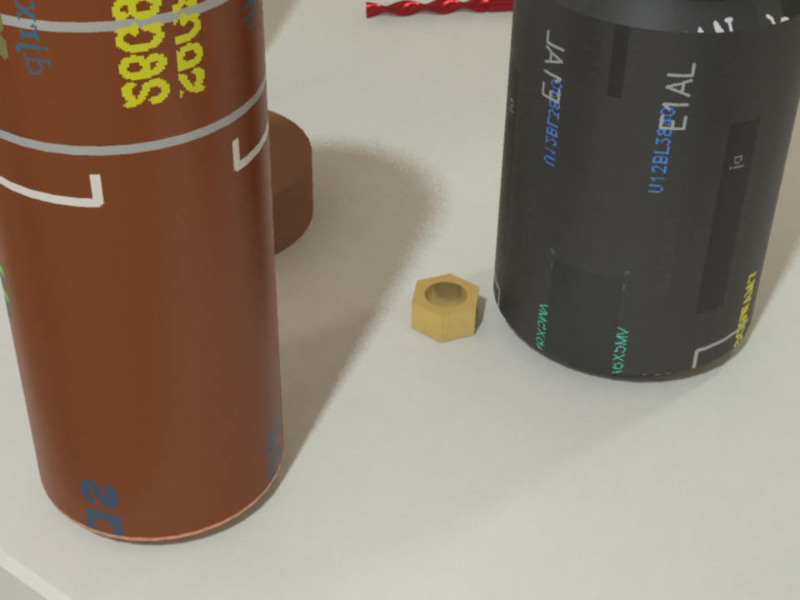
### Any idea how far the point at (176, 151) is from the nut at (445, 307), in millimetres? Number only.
122

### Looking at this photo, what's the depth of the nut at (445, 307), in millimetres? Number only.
333

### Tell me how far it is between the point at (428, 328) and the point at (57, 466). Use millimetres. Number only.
103

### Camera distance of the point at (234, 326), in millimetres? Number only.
253

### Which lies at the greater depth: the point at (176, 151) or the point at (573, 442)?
point at (573, 442)

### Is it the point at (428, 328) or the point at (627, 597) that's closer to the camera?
point at (627, 597)

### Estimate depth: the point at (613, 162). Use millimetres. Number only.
285

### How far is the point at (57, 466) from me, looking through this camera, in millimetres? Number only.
271

